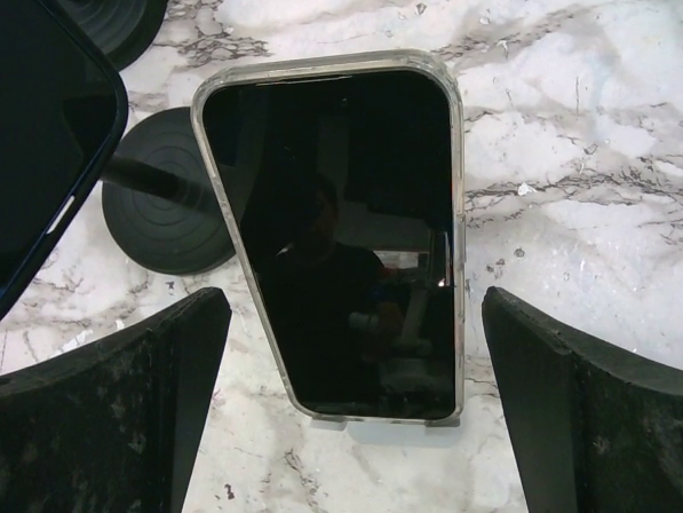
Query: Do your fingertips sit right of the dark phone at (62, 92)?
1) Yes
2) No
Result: 1)
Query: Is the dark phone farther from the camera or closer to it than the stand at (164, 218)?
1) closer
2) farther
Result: 1)
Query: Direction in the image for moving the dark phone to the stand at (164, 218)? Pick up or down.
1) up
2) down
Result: 2)
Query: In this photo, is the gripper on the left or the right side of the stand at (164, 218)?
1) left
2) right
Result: 2)
